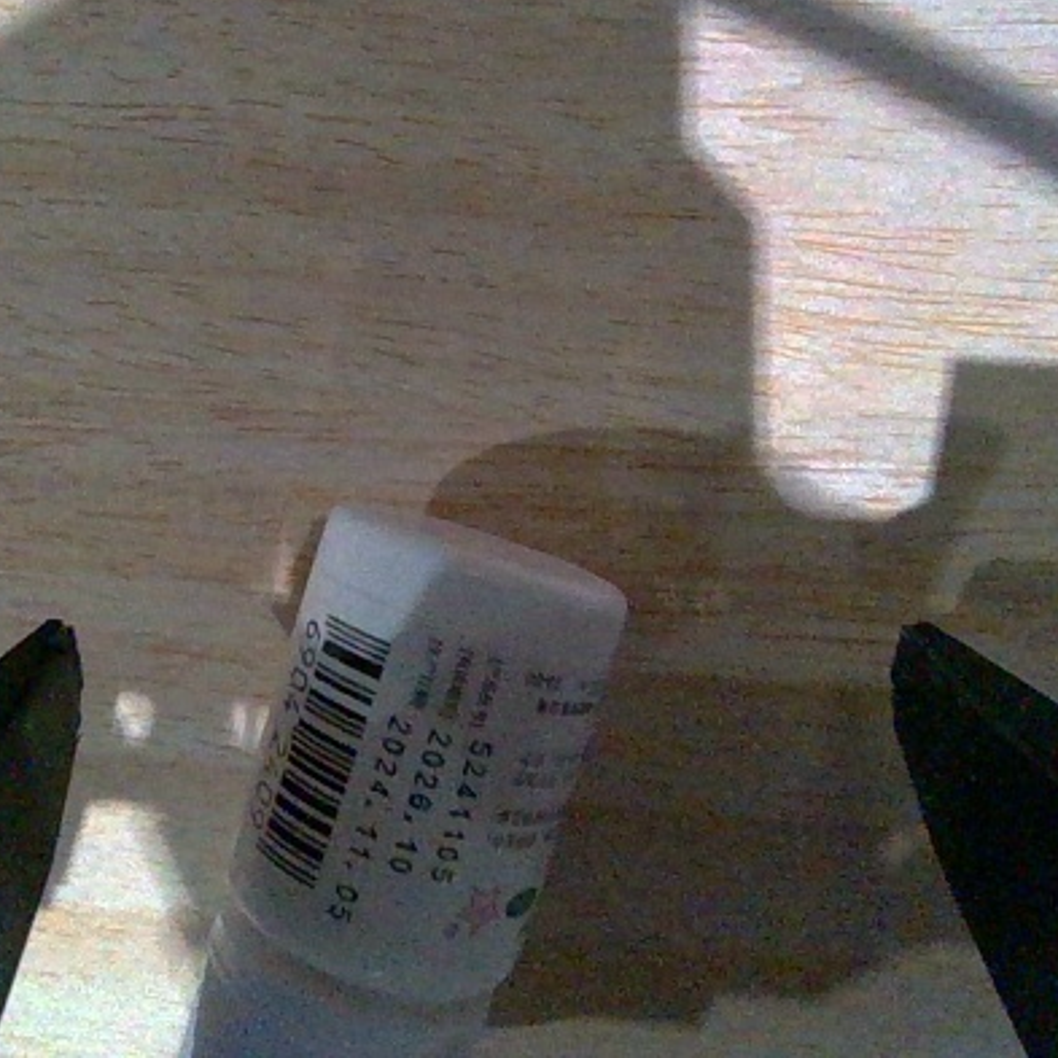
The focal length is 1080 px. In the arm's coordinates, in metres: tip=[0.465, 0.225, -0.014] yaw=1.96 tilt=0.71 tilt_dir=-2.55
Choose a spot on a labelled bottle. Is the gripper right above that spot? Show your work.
Labelled bottle: at (418, 763)
Going straight down, the gripper lands at: (477, 665)
Error right in the picture ≈ -0.004 m
Error up in the picture ≈ -0.008 m
Picture right, in the arm's axes = (cos(yaw), sin(yaw)) = (cos(1.96), sin(1.96)) = (-0.379, 0.925)
Picture up, in the arm's axes = (-sin(yaw), cos(yaw)) = (-0.925, -0.379)
Move = error right · picture right + error up · picture up = -0.004 · (-0.379, 0.925) + (-0.008) · (-0.925, -0.379) = (0.009, -0.001) m
Target = tip + move = (0.465, 0.225) + (0.009, -0.001) = (0.474, 0.224) m
Distance to move = √(0.009² + (-0.001)²) = 0.009 m
Lined up (within 0.02 m)? 0.009 < 0.02, so yes
